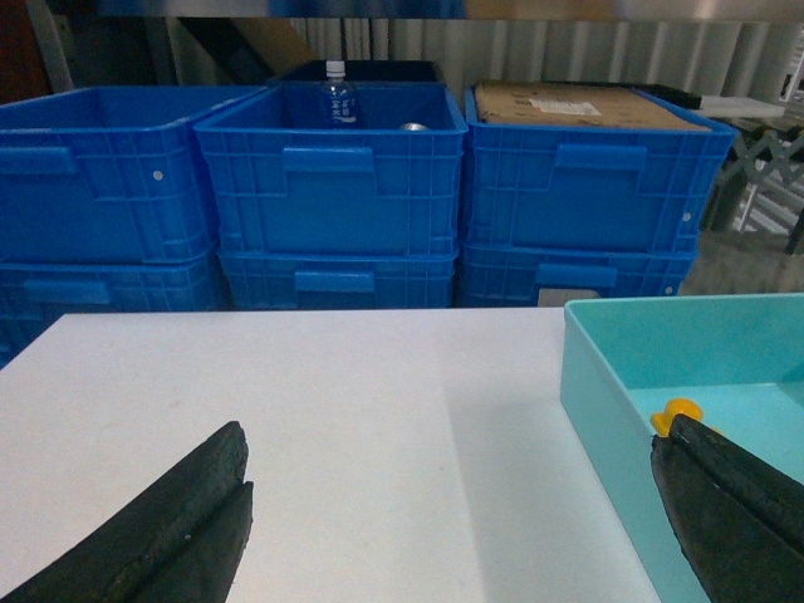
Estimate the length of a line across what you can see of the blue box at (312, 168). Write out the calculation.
True size ≈ 29.1 cm
Edges: (211, 167), (459, 171)
Size in pixels = √((459 - 211)² + (171 - 167)²) = 248 px
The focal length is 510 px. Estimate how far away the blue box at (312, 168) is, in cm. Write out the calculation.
Distance = focal length · true size / size in pixels = 510 · 29.1 / 248 = 59.8 cm
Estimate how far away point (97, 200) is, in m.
0.57
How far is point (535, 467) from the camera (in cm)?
42.3
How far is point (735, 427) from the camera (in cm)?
46.1
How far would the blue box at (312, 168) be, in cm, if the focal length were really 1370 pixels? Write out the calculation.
Distance = focal length · true size / size in pixels = 1370 · 29.1 / 248 = 160.8 cm
